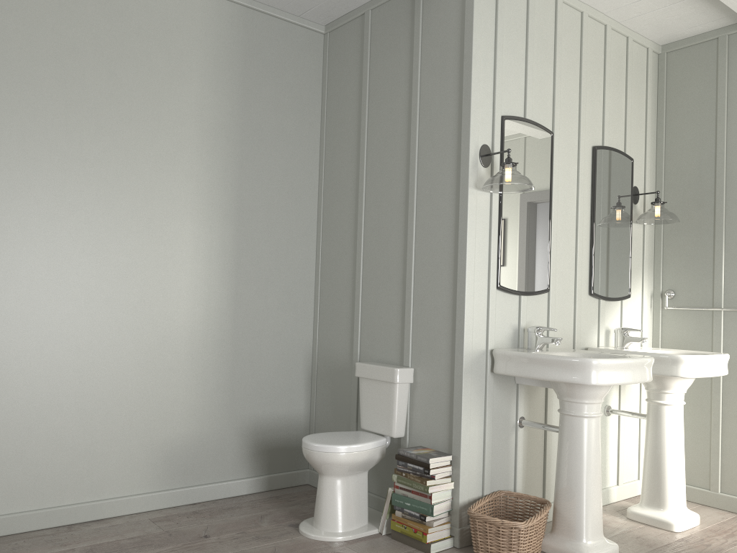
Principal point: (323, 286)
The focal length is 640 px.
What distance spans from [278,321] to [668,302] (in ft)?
7.86

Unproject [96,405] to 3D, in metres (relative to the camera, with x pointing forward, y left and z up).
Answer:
(3.07, 1.10, -0.57)

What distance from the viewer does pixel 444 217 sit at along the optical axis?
3.05 meters

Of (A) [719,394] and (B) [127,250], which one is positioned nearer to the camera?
(B) [127,250]

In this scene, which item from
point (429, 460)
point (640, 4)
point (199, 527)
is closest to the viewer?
point (429, 460)

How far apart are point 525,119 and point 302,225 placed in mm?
1381

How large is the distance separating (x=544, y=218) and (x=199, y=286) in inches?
72.2

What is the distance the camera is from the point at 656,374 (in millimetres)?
3164

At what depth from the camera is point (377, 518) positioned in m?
3.19

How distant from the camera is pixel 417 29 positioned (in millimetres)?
3238

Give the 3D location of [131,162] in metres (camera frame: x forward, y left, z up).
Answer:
(3.18, 0.96, 0.62)

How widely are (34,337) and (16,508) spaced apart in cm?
77

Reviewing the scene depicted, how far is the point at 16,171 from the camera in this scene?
2.86 m

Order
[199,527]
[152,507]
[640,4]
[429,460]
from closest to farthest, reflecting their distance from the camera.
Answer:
1. [429,460]
2. [199,527]
3. [152,507]
4. [640,4]

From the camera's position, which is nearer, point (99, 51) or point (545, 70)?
point (99, 51)

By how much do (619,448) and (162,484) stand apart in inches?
102

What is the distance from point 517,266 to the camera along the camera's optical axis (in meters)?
3.12

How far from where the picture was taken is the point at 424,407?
309cm

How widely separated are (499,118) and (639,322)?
1.69 metres

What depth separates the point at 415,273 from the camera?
3.18m

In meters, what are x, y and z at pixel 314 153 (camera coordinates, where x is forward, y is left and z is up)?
(3.86, 0.05, 0.80)

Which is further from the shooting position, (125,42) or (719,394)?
(719,394)

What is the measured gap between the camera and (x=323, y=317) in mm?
3782
